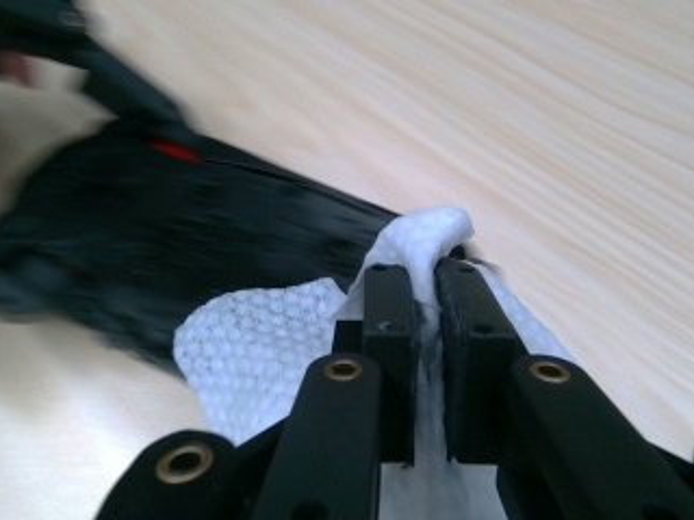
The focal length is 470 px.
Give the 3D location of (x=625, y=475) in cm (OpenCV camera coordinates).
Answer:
(2.9, 2.3, 4.7)

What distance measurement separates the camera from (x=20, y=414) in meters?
0.14

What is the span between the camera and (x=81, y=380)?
14.6cm

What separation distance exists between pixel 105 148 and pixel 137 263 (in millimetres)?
50

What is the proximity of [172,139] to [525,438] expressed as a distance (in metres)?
0.14

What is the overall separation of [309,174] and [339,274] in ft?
0.28

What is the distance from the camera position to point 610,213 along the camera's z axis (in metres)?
0.17

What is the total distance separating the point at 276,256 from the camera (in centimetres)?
11.1

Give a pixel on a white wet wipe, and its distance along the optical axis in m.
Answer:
(270, 349), 0.097 m

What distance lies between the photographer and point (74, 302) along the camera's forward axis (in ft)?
0.43

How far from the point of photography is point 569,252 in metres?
0.16

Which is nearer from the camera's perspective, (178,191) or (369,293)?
(369,293)

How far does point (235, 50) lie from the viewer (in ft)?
0.75

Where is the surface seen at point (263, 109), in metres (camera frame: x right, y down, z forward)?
(-0.036, -0.066, 0.207)

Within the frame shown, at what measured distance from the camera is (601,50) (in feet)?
0.72

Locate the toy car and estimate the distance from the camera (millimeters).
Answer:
(131, 261), 124 millimeters

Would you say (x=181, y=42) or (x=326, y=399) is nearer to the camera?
(x=326, y=399)

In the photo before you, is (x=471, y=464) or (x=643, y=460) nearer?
(x=643, y=460)

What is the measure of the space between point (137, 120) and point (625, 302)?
17.3 centimetres
